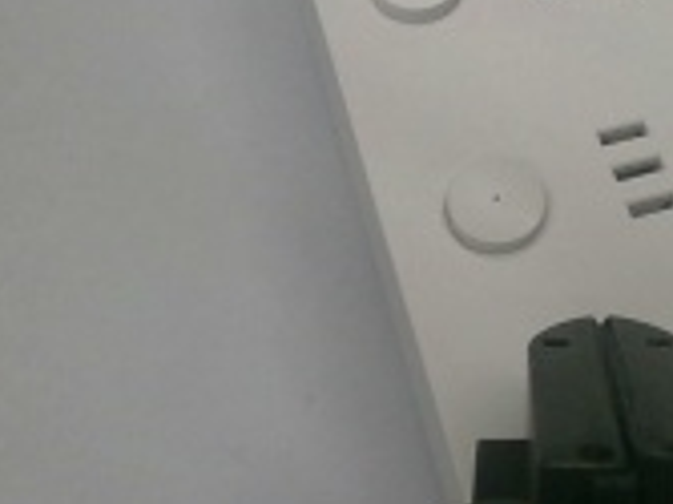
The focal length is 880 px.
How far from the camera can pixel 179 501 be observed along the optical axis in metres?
0.144

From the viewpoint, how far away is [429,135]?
0.431 ft

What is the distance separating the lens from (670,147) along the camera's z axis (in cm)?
12.6

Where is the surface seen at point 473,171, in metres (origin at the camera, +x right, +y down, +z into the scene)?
(0.020, -0.012, 0.127)

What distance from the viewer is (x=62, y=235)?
0.550 ft

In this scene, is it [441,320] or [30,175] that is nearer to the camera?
[441,320]

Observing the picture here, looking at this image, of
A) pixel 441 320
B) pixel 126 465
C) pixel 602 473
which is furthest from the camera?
pixel 126 465

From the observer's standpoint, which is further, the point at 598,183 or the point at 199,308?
the point at 199,308

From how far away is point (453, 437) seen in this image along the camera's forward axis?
0.102m

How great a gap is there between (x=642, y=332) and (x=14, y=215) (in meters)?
0.119

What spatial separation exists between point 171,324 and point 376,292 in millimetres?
35

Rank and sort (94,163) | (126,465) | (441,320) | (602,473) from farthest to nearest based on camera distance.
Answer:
(94,163), (126,465), (441,320), (602,473)

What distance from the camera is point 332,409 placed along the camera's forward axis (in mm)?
148

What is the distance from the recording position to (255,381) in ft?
0.496

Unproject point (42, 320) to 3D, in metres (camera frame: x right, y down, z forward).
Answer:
(-0.049, 0.012, 0.161)

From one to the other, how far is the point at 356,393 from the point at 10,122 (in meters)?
0.084

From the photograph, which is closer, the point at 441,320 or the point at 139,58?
the point at 441,320

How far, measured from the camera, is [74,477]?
148 mm

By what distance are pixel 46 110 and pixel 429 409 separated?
0.332ft

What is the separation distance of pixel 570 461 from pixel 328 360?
0.084 meters

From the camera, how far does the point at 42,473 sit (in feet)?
0.488

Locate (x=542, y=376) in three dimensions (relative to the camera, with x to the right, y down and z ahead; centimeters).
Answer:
(2.0, 1.2, 8.3)

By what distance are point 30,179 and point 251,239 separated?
4.2 cm
